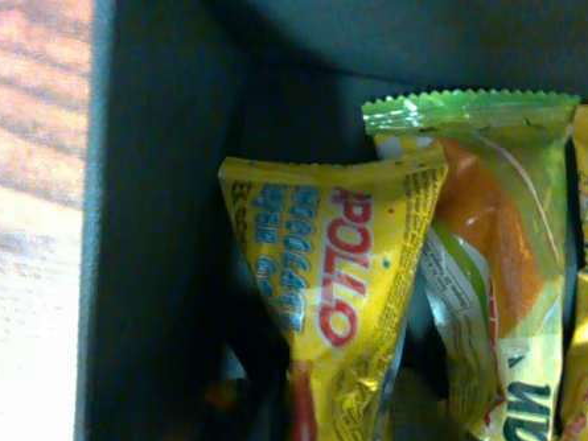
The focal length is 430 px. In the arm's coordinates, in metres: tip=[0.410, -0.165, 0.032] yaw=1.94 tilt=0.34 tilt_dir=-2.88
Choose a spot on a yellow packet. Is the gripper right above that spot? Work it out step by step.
Yellow packet: at (329, 219)
Where the gripper would land: (330, 389)
Gap right in the picture ≈ 0.000 m
Gap up in the picture ≈ 0.038 m
Picture right, in the arm's axes = (cos(yaw), sin(yaw)) = (cos(1.94), sin(1.94)) = (-0.361, 0.933)
Picture up, in the arm's axes = (-sin(yaw), cos(yaw)) = (-0.933, -0.361)
Move = gap right * picture right + gap up * picture up = 0.000 * (-0.361, 0.933) + 0.038 * (-0.933, -0.361) = (-0.035, -0.014) m
New position = tip + move = (0.410, -0.165) + (-0.035, -0.014) = (0.375, -0.179) m
Length of the move = sqrt((-0.035)^2 + (-0.014)^2) = 0.038 m
Lined up (within 0.02 m)? 0.038 >= 0.02, so no
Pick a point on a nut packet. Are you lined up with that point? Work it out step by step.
Nut packet: at (492, 262)
Where the gripper would land: (330, 389)
Gap right in the picture ≈ 0.036 m
Gap up in the picture ≈ 0.028 m
Picture right, in the arm's axes = (cos(yaw), sin(yaw)) = (cos(1.94), sin(1.94)) = (-0.361, 0.933)
Picture up, in the arm's axes = (-sin(yaw), cos(yaw)) = (-0.933, -0.361)
Move = gap right * picture right + gap up * picture up = 0.036 * (-0.361, 0.933) + 0.028 * (-0.933, -0.361) = (-0.039, 0.023) m
New position = tip + move = (0.410, -0.165) + (-0.039, 0.023) = (0.371, -0.142) m
Length of the move = sqrt((-0.039)^2 + 0.023^2) = 0.045 m
Lined up (within 0.02 m)? 0.045 >= 0.02, so no
